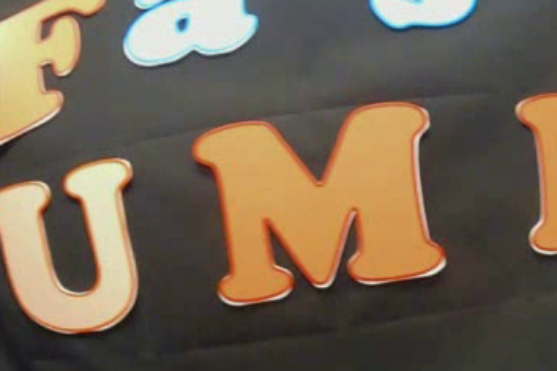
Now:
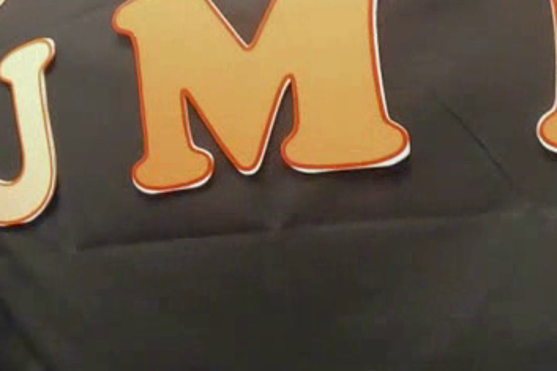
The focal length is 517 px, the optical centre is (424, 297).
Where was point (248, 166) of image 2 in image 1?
[322, 281]
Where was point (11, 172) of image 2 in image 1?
[84, 284]
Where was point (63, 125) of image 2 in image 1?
[142, 242]
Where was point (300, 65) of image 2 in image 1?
[362, 200]
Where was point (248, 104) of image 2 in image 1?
[321, 232]
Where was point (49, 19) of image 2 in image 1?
[116, 137]
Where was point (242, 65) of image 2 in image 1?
[314, 199]
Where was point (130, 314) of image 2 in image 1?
out of view
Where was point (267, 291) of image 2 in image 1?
out of view
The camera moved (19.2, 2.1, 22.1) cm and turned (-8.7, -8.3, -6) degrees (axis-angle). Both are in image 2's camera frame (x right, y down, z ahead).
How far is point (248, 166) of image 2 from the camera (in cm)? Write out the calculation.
Match in image 1: (322, 281)
Lens distortion: too large to triangulate
Depth by eye ~ 64.7 cm
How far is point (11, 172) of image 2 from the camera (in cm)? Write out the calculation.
Match in image 1: (84, 284)
Lens distortion: too large to triangulate
Depth by eye ~ 63.2 cm
